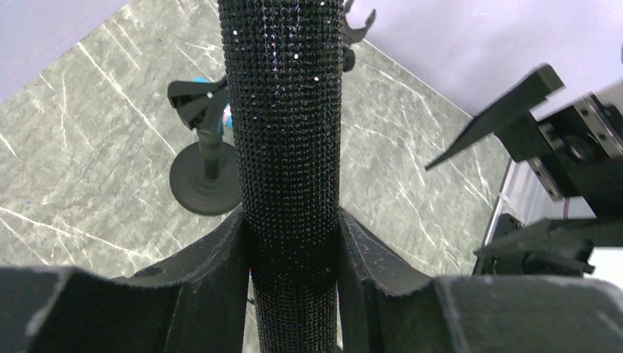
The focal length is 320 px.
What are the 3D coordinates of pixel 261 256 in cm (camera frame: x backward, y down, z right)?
(-12.0, 2.9, -1.9)

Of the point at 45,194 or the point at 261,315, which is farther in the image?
the point at 45,194

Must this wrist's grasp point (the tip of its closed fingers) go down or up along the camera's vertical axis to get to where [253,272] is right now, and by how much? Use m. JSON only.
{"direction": "down", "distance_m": 0.019}

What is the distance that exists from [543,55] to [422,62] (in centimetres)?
19.5

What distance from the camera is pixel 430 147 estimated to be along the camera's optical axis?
1.885 ft

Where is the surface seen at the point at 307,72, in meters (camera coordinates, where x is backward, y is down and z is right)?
(-0.094, -0.031, -0.001)

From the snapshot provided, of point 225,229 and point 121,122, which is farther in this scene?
point 121,122

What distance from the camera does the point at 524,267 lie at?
0.456 m

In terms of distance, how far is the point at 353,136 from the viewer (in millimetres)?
537

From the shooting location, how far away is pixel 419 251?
20.04 inches

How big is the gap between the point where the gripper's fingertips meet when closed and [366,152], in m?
0.402

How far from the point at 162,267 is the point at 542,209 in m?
0.707

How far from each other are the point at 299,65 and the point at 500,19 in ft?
1.787

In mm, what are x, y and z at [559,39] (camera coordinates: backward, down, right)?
(-473, -210, 375)

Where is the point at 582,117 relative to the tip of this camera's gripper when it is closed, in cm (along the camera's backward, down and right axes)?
(-7.8, -6.2, 20.3)

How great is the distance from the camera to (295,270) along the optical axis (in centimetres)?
12.0

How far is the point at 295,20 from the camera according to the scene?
8.7 cm

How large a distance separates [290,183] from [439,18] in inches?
22.03

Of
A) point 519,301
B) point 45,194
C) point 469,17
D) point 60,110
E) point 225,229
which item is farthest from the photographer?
point 469,17

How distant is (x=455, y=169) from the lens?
22.66 inches

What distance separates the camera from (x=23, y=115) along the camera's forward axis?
0.408 metres

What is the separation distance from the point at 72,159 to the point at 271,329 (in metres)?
0.411

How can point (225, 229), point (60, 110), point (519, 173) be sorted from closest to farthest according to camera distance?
1. point (225, 229)
2. point (60, 110)
3. point (519, 173)

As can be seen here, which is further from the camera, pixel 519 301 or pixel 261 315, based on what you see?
pixel 261 315

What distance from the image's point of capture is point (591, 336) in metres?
0.030

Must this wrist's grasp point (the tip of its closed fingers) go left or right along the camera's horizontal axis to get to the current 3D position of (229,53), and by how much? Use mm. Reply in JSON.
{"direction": "left", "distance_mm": 19}

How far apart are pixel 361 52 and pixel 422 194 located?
285 mm
